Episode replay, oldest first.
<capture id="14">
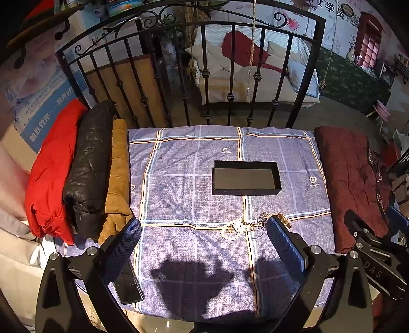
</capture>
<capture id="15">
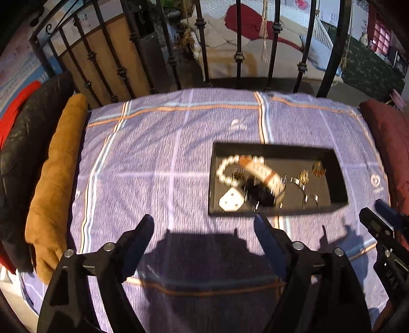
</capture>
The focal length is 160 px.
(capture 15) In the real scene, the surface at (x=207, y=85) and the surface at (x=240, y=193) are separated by 480 millimetres, point to point.
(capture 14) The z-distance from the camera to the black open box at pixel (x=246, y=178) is 487 millimetres.
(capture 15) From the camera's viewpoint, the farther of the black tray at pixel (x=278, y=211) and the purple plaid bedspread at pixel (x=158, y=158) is the purple plaid bedspread.
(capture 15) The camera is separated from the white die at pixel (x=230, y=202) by 208 millimetres.
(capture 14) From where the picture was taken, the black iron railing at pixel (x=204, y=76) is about 604 millimetres away.
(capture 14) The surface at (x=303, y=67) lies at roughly 1029 millimetres from the camera.
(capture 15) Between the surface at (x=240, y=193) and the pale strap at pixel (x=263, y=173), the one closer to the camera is the pale strap at pixel (x=263, y=173).
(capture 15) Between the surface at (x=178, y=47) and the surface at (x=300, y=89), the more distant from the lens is the surface at (x=178, y=47).
